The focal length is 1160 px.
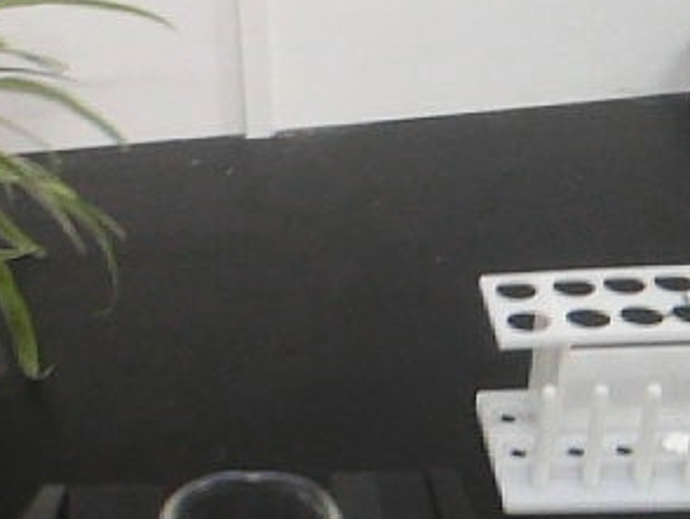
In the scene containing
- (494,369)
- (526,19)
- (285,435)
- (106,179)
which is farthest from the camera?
(526,19)

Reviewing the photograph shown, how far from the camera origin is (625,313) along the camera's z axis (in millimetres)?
655

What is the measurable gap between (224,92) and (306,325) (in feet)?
1.171

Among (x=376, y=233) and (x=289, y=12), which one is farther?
(x=289, y=12)

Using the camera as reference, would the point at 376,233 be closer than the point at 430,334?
No

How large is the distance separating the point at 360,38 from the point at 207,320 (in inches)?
15.15

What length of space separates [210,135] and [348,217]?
0.720 ft

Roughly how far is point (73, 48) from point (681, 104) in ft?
1.905

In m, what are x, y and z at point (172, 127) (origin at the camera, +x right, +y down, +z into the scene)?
(-0.165, -0.126, 1.102)

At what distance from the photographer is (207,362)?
0.774 m

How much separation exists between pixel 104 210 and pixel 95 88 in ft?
0.496

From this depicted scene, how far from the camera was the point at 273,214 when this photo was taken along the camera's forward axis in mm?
962

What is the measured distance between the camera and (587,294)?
0.671 m

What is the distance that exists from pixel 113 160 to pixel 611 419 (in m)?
0.568

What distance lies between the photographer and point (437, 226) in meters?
0.941

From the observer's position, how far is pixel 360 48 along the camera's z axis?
1096 mm

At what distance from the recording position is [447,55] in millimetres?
1116

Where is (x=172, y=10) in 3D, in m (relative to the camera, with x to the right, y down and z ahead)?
(-0.156, -0.226, 1.044)

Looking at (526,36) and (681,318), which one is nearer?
(681,318)

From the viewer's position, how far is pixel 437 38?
3.627 ft

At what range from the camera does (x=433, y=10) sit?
1.090 m

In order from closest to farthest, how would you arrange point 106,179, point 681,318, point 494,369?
1. point 681,318
2. point 494,369
3. point 106,179

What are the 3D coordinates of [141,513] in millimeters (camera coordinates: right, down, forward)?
(-19, 23, 105)
